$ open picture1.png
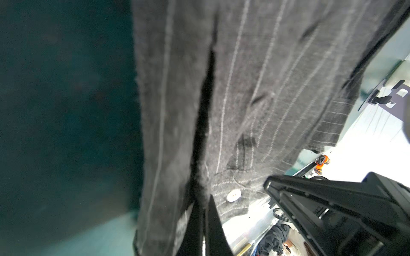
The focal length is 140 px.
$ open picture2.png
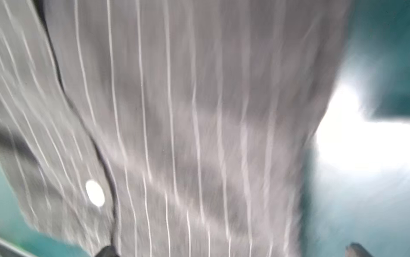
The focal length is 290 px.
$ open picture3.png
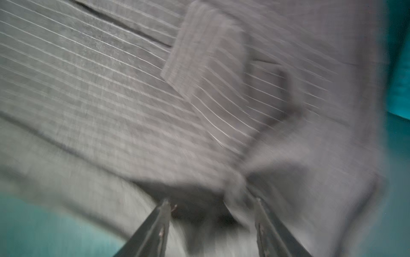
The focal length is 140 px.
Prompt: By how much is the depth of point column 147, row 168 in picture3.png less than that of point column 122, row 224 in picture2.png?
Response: 1.7 inches

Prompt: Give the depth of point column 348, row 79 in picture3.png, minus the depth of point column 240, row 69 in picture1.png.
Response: 4.9 inches

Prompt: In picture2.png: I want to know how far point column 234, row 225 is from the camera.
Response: 6.9 inches

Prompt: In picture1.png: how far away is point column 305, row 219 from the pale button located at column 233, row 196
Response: 2.7 inches

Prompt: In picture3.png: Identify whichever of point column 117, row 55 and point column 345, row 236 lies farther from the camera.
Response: point column 345, row 236

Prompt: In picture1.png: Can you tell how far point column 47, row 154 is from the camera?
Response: 1.7 inches

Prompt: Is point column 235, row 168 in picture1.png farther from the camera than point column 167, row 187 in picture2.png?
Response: no

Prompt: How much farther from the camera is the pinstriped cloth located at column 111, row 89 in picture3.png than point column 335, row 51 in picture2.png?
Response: 2.7 inches

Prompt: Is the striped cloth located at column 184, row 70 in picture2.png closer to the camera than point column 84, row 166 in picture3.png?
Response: yes

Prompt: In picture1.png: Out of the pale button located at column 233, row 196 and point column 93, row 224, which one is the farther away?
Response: the pale button located at column 233, row 196

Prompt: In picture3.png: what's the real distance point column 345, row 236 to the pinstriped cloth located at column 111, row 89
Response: 14.9 inches

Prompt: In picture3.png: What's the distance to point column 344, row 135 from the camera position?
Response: 7.6 inches

